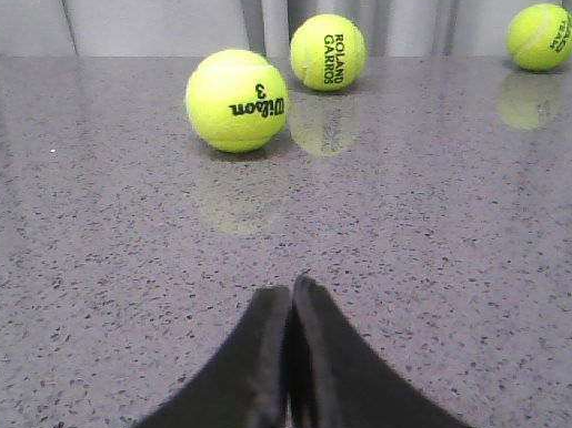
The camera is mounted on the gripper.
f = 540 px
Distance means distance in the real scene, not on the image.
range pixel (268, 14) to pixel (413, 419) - 0.59 m.
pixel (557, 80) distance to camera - 0.53 m.
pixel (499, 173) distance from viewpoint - 0.35 m.
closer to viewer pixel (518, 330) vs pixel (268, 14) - Pixel (518, 330).
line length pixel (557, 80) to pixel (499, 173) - 0.25 m.
